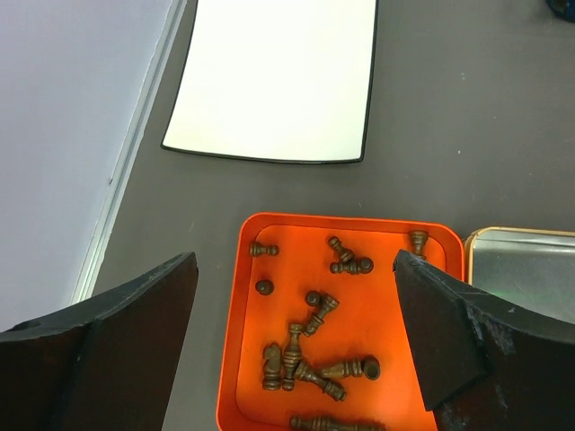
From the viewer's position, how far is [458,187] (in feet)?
1.11

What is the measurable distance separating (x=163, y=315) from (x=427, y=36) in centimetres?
40.5

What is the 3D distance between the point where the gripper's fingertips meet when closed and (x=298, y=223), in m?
0.19

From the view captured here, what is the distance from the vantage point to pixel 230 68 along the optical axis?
0.40 meters

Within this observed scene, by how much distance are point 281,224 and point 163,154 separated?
163 mm

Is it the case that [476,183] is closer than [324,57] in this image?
Yes

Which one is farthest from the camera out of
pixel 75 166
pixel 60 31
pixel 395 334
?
pixel 75 166

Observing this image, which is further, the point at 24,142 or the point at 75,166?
the point at 75,166

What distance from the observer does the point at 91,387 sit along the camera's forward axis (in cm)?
7.4

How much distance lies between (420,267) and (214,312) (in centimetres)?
26.8

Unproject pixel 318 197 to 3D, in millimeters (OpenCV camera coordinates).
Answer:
(27, -19, 359)

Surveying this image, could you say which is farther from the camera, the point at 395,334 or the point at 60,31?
the point at 60,31

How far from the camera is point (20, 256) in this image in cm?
34.4

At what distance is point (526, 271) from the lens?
1.014ft

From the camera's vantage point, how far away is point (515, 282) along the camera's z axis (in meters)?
0.31

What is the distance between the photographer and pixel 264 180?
14.66 inches

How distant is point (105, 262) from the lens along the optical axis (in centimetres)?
37.9

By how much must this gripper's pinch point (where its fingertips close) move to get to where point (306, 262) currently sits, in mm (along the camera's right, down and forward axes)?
(13, 26, 192)

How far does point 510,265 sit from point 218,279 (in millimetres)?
274

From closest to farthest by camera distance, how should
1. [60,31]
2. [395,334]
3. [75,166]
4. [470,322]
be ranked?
[470,322], [395,334], [60,31], [75,166]

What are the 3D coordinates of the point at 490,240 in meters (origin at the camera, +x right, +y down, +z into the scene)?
(0.181, 0.022, 0.319)

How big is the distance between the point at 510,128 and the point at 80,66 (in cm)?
44.7

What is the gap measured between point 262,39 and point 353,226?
0.24m

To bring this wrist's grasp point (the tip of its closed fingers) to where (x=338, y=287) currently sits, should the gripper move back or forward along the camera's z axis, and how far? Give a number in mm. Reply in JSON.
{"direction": "forward", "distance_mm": 182}

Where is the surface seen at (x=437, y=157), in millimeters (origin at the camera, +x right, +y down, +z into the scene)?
(146, -59, 350)

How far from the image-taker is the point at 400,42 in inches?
15.25

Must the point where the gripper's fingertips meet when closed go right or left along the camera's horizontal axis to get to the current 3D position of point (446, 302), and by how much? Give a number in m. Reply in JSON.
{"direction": "right", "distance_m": 0.042}
